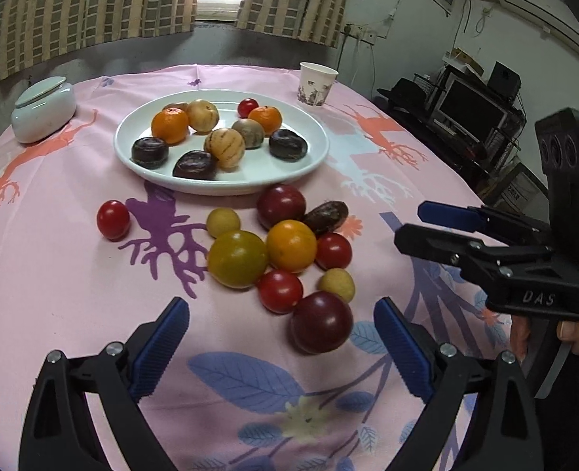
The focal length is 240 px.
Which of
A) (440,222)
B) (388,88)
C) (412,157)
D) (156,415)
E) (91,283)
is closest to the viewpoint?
(156,415)

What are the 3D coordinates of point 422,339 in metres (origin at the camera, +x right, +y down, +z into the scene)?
(0.050, 0.039, 0.076)

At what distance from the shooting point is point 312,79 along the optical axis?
1.199ft

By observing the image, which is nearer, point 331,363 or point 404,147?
point 331,363

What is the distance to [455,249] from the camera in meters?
0.105

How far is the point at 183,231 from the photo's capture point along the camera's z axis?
0.183 meters

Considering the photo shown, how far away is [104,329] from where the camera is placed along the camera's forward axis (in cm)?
11.7

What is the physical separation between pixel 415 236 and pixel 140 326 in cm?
14.3

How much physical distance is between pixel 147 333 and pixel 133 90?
1.540 ft

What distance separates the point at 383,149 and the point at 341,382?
0.350 m

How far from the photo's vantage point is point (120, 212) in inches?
6.06

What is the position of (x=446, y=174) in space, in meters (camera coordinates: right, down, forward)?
(0.287, -0.108, 0.367)

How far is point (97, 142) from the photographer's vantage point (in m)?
0.227

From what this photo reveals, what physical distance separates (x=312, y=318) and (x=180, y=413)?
98 millimetres

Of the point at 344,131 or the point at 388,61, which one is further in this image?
the point at 388,61

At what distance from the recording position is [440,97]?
119.9cm

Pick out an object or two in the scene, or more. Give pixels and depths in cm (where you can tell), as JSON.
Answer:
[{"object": "pink printed tablecloth", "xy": [63, 264]}, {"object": "shallow oval white plate", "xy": [312, 153]}, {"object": "greenish-yellow fruit", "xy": [236, 259], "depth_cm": 14.7}, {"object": "smooth dark red plum", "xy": [321, 322], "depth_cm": 12.9}]

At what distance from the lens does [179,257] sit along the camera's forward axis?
168 mm
